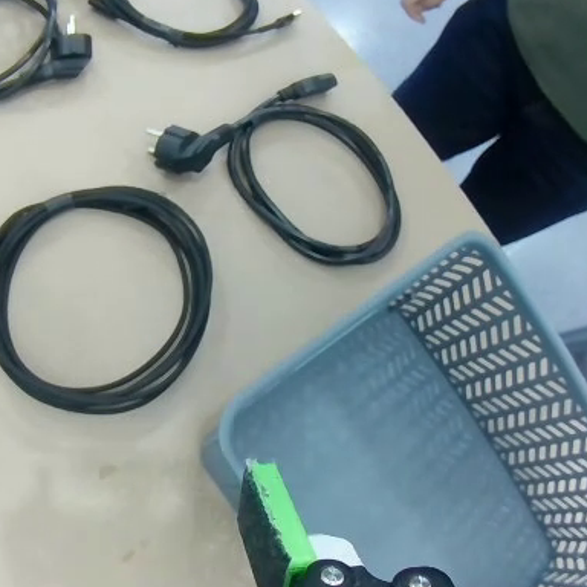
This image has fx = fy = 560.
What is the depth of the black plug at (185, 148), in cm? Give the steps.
True span ≈ 5.9 cm
Edge pixels: (149, 150), (219, 148)
Span in the image = √((219 - 149)² + (150 - 148)²) = 70 px
Depth = focal length × true span / span in the image = 560 × 5.9 / 70 = 47.2 cm
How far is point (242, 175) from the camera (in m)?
0.451
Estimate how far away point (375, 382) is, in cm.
42.6
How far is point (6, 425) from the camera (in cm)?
39.1
